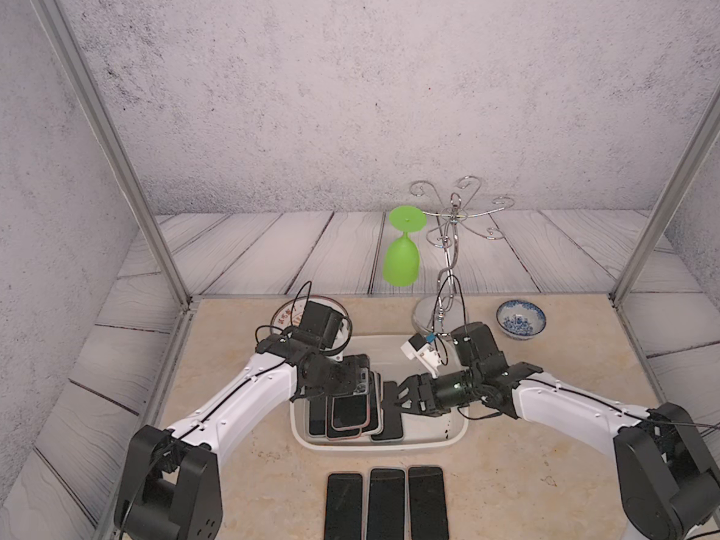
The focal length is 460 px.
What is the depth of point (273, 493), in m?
0.901
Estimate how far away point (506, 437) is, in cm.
96.7
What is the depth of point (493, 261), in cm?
119.2
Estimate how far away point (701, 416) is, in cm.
97.1
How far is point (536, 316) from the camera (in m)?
1.135
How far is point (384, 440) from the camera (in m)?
0.958
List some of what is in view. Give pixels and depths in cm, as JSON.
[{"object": "blue white porcelain bowl", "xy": [519, 319], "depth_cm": 116.4}, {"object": "green plastic wine glass", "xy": [400, 259], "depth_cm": 98.8}]
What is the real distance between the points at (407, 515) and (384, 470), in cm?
9.7
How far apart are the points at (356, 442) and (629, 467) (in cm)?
54.2
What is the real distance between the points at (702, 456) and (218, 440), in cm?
52.1
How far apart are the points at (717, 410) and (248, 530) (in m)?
0.950
